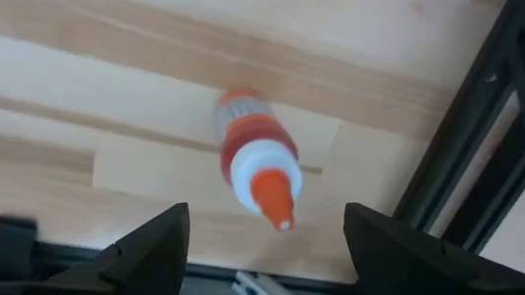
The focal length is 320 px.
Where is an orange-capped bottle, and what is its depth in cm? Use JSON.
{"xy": [256, 163], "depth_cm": 12.1}
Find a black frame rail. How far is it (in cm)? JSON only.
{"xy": [471, 129], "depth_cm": 21.3}
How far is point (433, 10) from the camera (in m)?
0.197
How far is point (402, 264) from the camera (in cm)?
7.4
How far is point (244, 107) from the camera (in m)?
0.168
